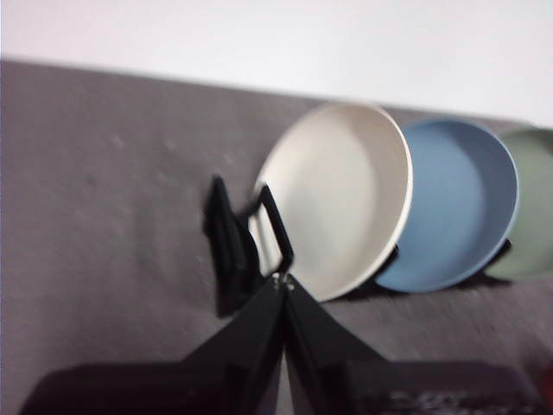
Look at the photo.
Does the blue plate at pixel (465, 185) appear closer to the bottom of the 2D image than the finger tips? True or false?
false
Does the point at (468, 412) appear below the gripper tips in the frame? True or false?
true
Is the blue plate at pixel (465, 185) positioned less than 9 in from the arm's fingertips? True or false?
false
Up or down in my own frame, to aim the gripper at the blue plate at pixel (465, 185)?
down
